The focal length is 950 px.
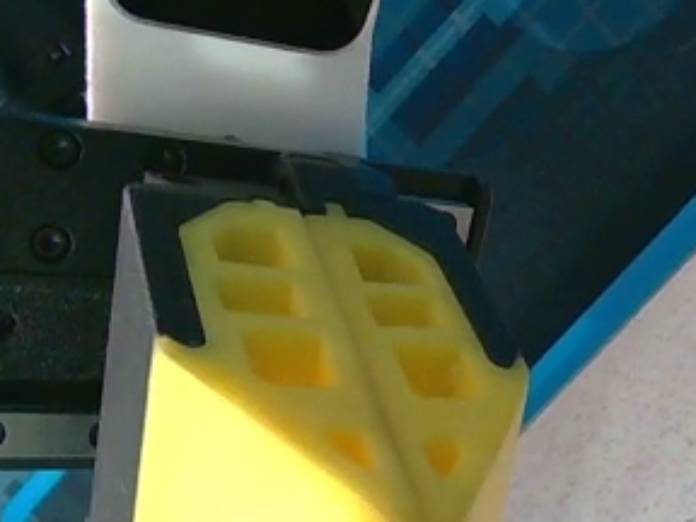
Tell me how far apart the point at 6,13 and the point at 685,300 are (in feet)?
1.850

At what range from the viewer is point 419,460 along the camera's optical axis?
0.347 ft

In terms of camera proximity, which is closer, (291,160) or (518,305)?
(291,160)

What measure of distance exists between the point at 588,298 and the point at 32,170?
69.9 centimetres

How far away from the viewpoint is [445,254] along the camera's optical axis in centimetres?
14.6

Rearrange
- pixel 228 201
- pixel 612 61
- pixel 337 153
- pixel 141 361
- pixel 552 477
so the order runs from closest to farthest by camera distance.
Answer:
1. pixel 141 361
2. pixel 228 201
3. pixel 337 153
4. pixel 552 477
5. pixel 612 61

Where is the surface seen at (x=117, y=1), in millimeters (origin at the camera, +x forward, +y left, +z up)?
(148, 35, 39)

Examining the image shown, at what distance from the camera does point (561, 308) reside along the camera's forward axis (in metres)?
0.797

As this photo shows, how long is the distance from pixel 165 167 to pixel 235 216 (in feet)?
0.085

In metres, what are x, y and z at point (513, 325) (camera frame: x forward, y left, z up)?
(0.796, -0.141, -0.055)

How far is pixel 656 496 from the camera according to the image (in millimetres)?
549

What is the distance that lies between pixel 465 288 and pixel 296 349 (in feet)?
0.110

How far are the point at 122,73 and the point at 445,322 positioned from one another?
6.7 cm

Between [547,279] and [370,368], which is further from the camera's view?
[547,279]

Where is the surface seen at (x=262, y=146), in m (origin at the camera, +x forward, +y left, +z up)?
(0.162, 0.014, 0.019)

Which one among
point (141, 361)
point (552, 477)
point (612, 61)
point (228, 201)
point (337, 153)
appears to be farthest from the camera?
point (612, 61)

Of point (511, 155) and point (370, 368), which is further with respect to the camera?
point (511, 155)

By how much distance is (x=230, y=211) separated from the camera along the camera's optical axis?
136mm

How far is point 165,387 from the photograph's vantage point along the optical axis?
10.7 cm

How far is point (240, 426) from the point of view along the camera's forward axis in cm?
10.3

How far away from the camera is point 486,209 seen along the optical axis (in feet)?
0.627

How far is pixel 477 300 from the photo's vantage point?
0.449 ft

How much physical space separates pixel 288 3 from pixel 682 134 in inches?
27.02
